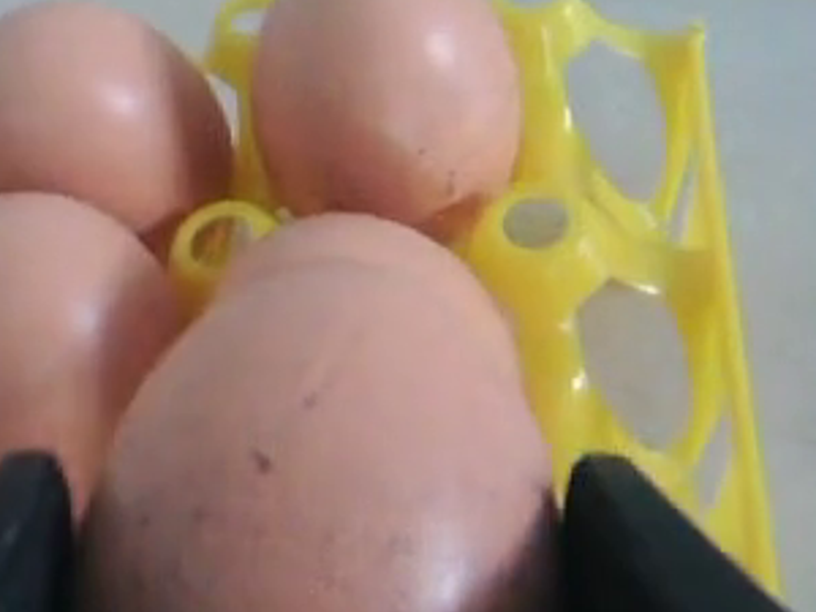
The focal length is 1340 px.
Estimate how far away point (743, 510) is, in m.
0.205
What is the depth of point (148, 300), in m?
0.186
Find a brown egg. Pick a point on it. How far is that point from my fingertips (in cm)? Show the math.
Where the fingertips would meet: pixel (319, 550), depth ≈ 12.0 cm
Brown egg: pixel (322, 550), depth ≈ 9.6 cm
Ahead = object depth − fingertip depth = 9.6 − 12.0 = -2.4 cm
Right of the fingertips ≈ 0.0 cm
Down from the fingertips ≈ -0.6 cm
Distance = √(ahead² + right² + down²) = √((-2.4)² + 0.0² + (-0.6)²) = 2.5 cm
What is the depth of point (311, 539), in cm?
9.6
